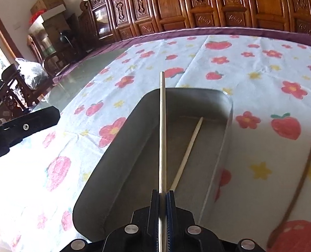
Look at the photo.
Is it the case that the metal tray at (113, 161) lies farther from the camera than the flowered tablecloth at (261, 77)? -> Nope
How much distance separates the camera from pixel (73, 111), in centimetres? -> 42.5 cm
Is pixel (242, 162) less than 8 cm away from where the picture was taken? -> Nope
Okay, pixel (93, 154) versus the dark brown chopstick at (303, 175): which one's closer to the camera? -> The dark brown chopstick at (303, 175)
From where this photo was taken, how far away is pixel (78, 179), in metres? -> 0.246 m
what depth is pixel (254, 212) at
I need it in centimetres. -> 13.6 cm
